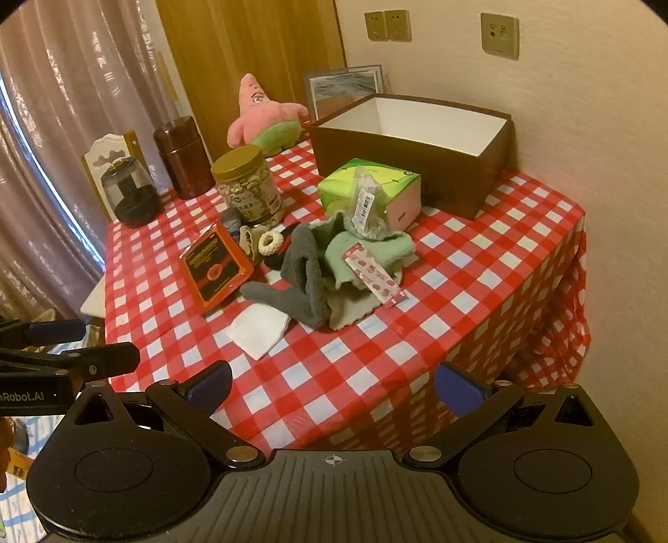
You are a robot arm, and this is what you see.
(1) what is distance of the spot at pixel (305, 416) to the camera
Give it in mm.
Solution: 308
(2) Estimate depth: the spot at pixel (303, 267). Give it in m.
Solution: 0.373
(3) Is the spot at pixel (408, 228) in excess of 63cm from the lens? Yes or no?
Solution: No
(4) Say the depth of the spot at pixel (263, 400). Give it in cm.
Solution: 33.1
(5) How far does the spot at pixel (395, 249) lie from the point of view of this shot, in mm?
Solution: 391
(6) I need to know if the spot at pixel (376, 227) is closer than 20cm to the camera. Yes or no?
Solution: No
